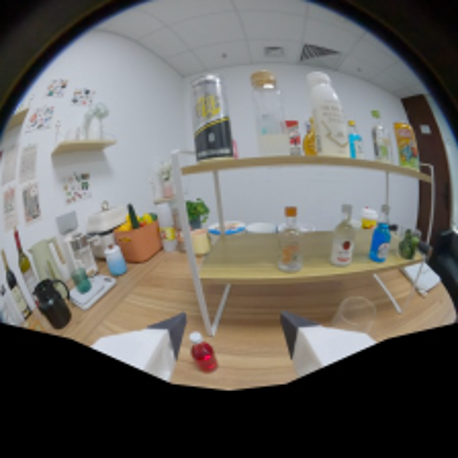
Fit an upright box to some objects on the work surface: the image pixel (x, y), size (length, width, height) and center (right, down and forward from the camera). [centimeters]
- red liquid bottle: [201, 352], [3.8, 2.5, 10.0], [-4.1, 20.7, 23.1] cm

